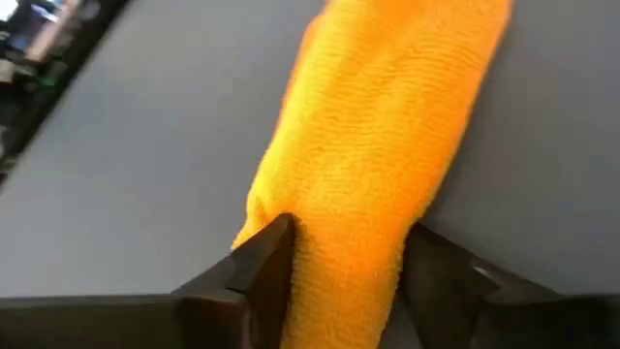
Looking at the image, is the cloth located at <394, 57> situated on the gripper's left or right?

right

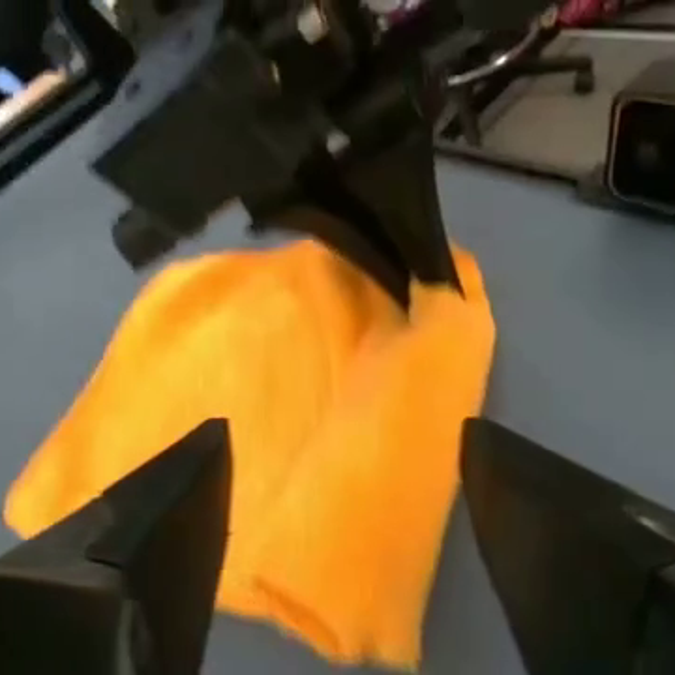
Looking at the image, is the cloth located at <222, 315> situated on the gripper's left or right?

left

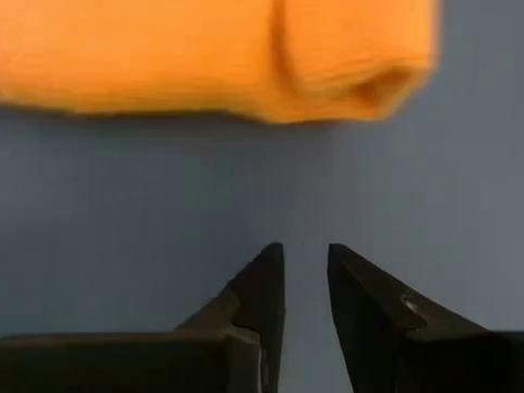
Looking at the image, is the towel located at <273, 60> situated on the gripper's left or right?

left

